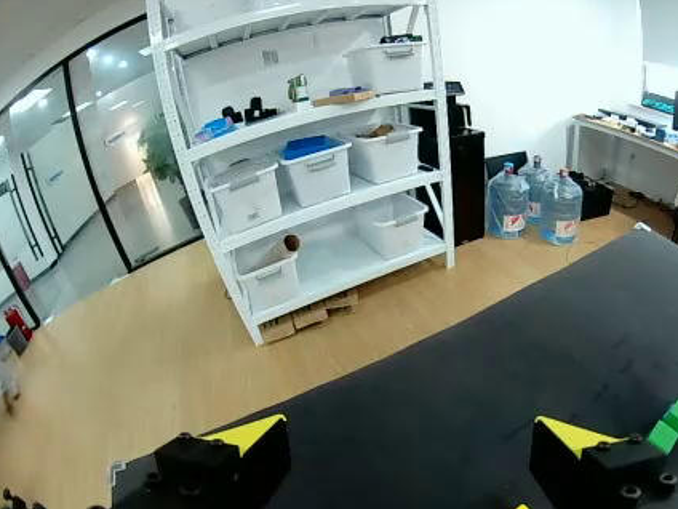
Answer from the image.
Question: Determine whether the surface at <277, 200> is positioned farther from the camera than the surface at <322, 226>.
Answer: Nope

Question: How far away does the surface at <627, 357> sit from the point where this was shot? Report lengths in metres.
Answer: 0.3

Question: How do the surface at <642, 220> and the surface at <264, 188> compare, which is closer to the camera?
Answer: surface at <264, 188>

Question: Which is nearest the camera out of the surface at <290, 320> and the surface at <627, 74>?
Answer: surface at <290, 320>

